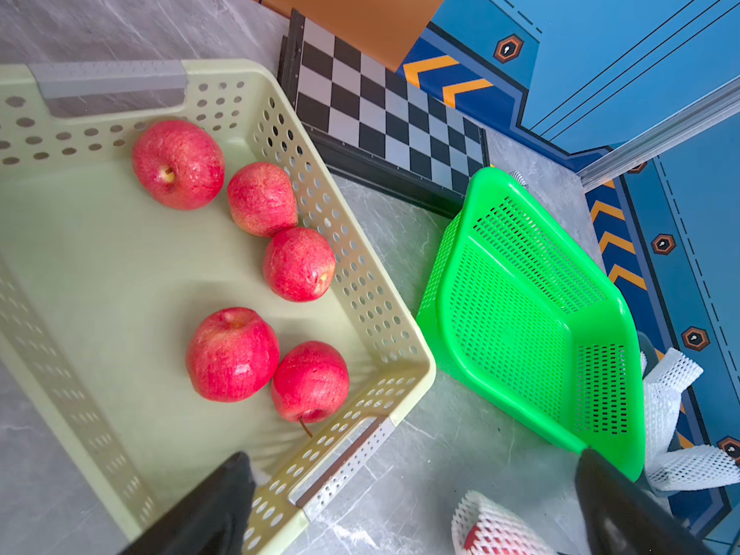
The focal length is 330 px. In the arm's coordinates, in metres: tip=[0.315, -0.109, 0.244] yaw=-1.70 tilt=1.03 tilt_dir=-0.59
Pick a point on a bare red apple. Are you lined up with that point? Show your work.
Bare red apple: at (300, 257)
Where the gripper would land if lowered vertically: (246, 447)
Error right in the picture ≈ 0.004 m
Error up in the picture ≈ 0.133 m
Picture right, in the arm's axes = (cos(yaw), sin(yaw)) = (cos(-1.70), sin(-1.70)) = (-0.129, -0.992)
Picture up, in the arm's axes = (-sin(yaw), cos(yaw)) = (0.992, -0.129)
Move = error right × picture right + error up × picture up = 0.004 × (-0.129, -0.992) + 0.133 × (0.992, -0.129) = (0.131, -0.021) m
Target = tip + move = (0.315, -0.109) + (0.131, -0.021) = (0.446, -0.130) m
Length of the move = √(0.131² + (-0.021)²) = 0.133 m
Lined up (within 0.02 m)? 0.133 ≥ 0.02, so no
